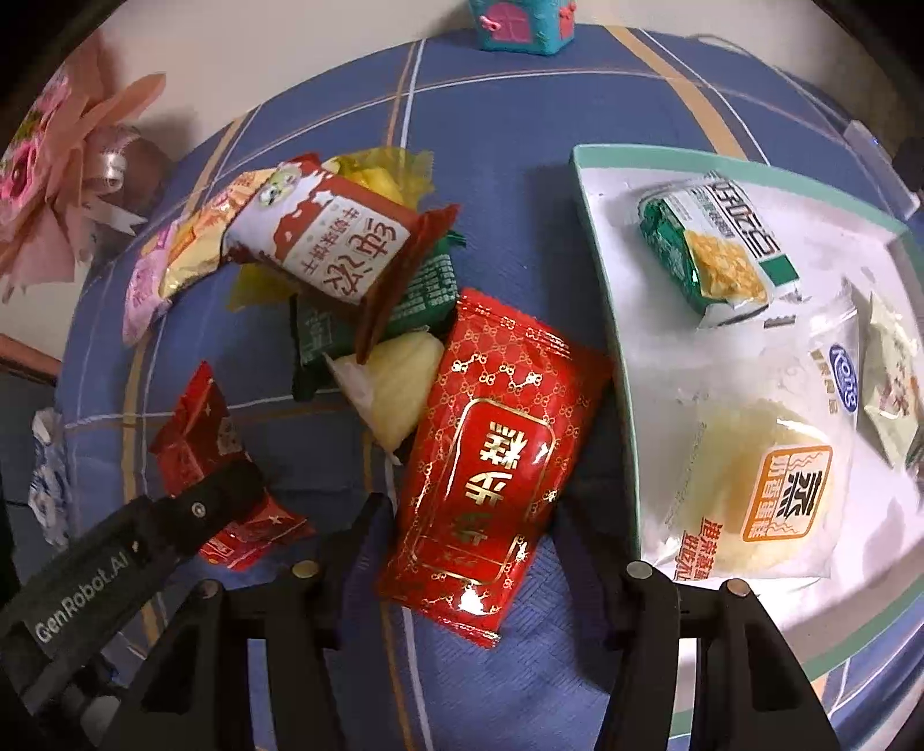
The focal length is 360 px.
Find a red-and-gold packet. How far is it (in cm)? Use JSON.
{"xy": [514, 394], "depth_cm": 11.1}
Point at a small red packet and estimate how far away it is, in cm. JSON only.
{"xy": [197, 442], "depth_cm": 10.8}
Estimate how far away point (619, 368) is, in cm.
10.0
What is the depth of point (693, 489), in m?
0.09
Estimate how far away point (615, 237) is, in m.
0.13
